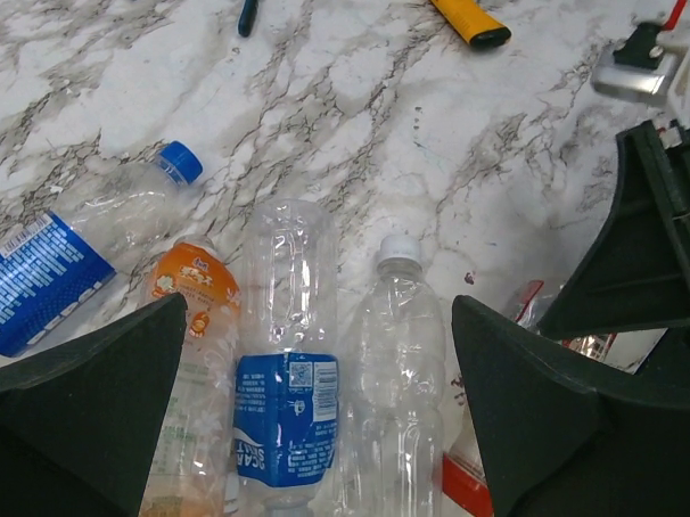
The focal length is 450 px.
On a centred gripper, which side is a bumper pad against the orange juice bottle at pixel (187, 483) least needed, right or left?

Right.

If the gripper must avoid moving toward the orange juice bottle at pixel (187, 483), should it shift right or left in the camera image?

Right.

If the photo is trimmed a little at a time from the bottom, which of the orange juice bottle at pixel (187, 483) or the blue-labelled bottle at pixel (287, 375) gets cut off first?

The orange juice bottle.

